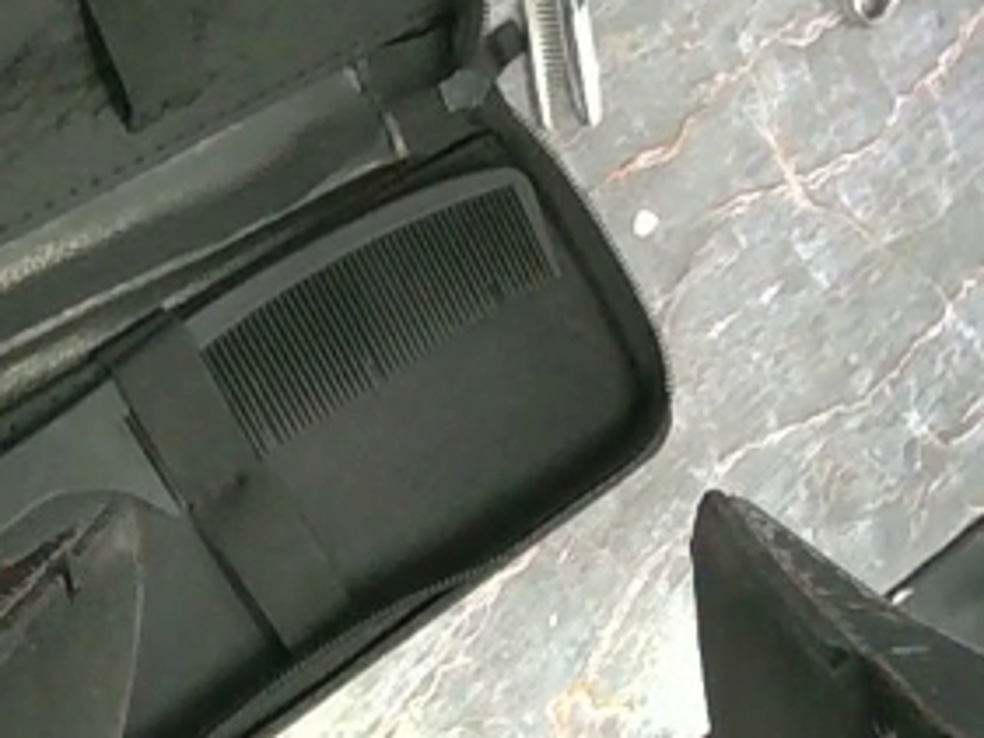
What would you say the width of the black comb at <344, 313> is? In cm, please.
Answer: 3.5 cm wide.
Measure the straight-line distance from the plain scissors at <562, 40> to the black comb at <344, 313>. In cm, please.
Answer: I'd say 9.5 cm.
